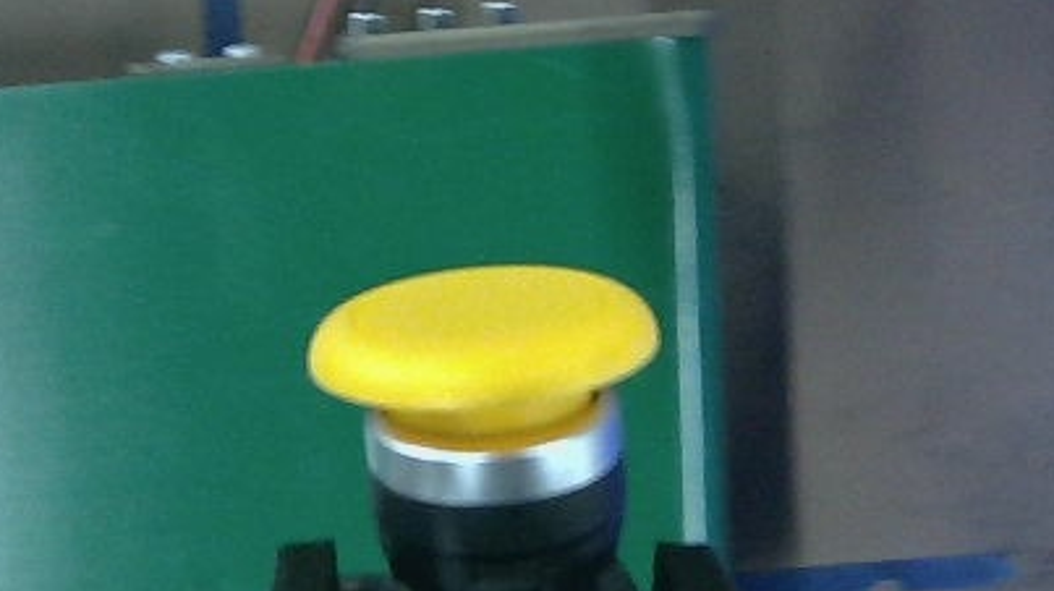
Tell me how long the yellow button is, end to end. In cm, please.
About 4.3 cm
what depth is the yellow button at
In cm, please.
About 14.4 cm
